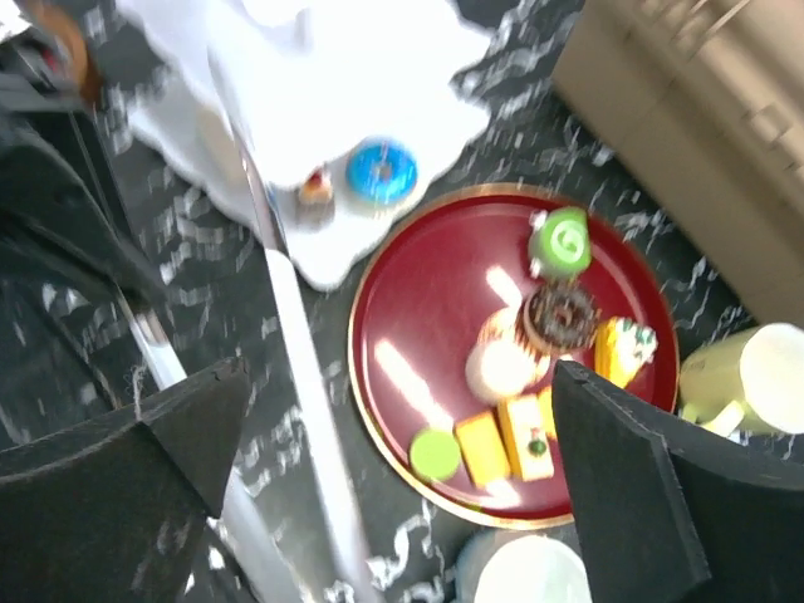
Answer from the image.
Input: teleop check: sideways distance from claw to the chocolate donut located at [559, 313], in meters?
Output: 0.133 to the right
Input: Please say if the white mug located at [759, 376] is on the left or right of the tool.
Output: right
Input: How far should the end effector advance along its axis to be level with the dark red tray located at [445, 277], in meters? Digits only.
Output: 0.267
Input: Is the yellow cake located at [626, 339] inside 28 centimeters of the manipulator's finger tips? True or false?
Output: false
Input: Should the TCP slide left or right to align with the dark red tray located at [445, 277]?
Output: right
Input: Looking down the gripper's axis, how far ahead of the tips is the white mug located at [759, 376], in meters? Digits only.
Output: 0.140
